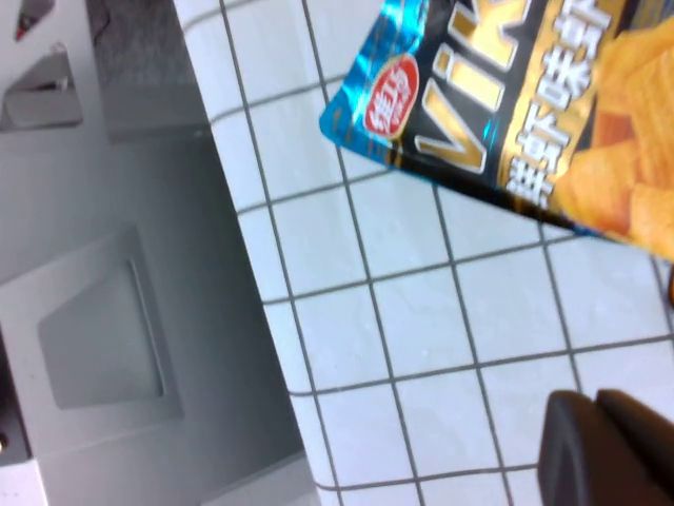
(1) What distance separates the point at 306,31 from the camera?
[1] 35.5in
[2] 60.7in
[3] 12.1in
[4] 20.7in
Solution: 3
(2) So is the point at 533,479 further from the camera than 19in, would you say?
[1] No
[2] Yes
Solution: 1
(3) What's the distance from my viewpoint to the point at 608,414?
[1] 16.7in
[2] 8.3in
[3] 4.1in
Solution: 3
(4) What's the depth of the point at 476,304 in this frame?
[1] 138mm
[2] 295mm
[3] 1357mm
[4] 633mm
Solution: 2
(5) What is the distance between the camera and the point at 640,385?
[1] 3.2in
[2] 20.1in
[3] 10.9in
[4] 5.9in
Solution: 3
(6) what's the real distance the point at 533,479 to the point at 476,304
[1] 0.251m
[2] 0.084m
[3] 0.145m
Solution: 2
